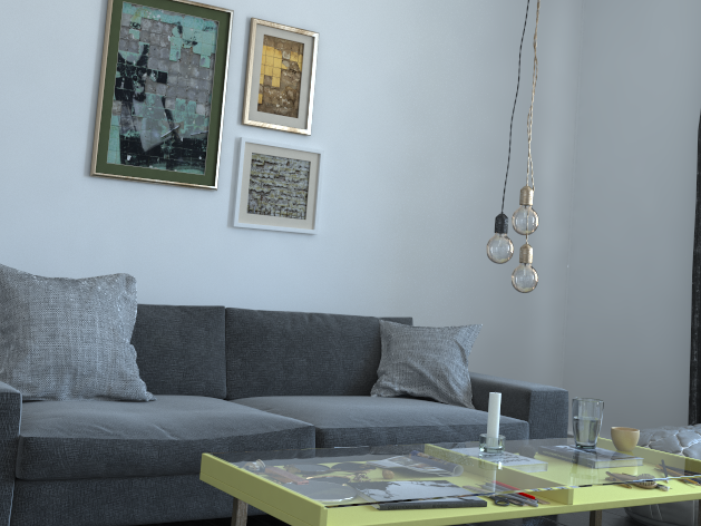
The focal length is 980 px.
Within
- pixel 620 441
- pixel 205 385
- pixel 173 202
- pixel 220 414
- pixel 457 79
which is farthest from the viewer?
pixel 457 79

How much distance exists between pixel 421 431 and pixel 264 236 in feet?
4.53

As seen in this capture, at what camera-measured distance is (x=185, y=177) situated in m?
4.34

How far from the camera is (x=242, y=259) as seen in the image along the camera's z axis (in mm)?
4505

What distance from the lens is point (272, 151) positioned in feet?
14.9

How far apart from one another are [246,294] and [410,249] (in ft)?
3.04

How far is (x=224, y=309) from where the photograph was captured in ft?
13.4

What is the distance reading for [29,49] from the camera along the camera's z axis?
4.00 metres

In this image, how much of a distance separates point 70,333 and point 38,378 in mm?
176

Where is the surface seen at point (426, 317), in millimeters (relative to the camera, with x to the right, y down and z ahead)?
(390, 275, 5043)

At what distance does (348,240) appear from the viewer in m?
4.79

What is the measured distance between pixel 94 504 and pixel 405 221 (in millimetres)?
2391

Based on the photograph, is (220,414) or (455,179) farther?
(455,179)

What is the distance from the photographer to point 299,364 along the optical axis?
4.16 m

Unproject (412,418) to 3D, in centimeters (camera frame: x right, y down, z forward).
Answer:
(23, 57, 364)

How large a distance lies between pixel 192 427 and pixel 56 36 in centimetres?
180

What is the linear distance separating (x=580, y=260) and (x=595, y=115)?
2.72 ft

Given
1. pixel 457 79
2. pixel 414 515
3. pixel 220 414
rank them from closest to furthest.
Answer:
pixel 414 515, pixel 220 414, pixel 457 79

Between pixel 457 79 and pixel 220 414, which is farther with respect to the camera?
pixel 457 79

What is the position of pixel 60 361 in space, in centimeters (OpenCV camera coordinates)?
(-96, 32, 338)

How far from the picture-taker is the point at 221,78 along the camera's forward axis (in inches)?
174

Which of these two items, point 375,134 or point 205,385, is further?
point 375,134

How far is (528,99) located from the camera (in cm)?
538
